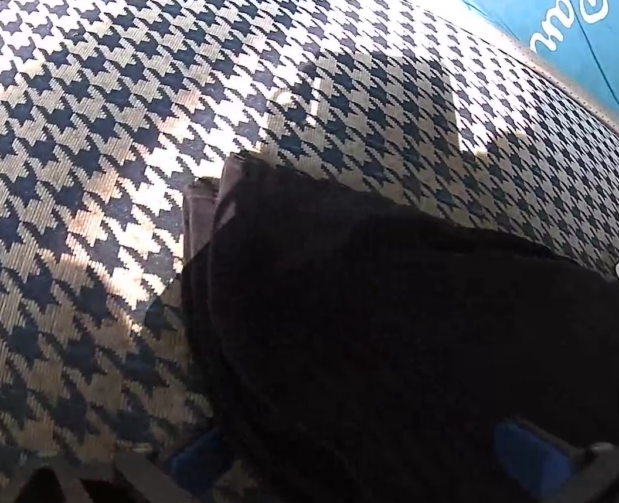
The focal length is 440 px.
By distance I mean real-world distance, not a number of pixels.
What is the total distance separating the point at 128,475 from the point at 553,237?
0.310 meters

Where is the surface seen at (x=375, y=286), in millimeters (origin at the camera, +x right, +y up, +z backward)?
(29, -15, -189)

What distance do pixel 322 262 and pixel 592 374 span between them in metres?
0.180

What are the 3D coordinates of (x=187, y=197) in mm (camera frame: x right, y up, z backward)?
(-55, 25, -192)

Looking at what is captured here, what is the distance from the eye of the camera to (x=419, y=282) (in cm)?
19.9

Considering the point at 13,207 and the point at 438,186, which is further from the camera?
the point at 438,186

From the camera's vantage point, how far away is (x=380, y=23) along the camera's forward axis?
0.317 m

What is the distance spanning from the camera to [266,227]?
18.6 cm

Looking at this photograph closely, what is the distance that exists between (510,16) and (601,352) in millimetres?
365

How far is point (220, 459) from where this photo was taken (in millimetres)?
115

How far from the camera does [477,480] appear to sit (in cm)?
15.3

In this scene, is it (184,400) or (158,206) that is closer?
(184,400)

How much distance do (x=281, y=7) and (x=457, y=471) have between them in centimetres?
30.5

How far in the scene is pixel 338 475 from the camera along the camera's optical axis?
0.459 feet

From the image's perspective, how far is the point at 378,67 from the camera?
28.7 centimetres

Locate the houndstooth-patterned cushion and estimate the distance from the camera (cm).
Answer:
(70, 92), 19.4 cm

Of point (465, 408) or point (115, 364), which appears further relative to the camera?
point (465, 408)

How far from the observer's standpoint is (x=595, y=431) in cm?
19.8
